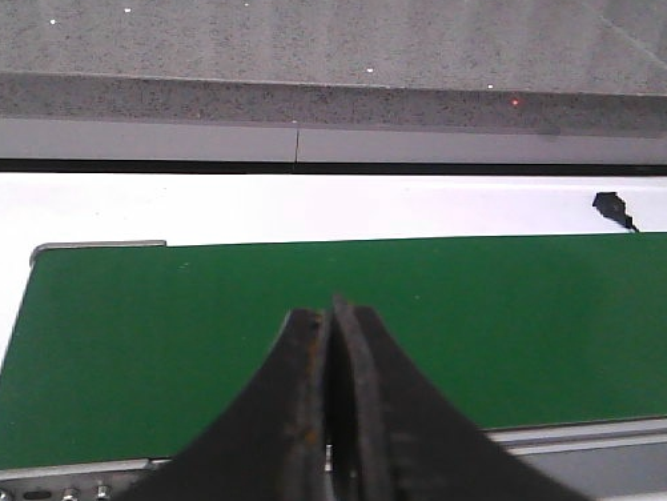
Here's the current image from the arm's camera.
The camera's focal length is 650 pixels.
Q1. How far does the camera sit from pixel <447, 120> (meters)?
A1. Somewhere near 0.594 m.

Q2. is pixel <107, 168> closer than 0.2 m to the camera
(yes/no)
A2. No

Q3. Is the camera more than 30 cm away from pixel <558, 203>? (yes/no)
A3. Yes

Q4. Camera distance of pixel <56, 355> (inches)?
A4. 13.5 in, roughly.

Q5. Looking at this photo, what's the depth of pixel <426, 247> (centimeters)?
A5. 44.1 cm, roughly.

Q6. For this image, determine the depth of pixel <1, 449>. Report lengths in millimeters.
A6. Depth: 299 mm.

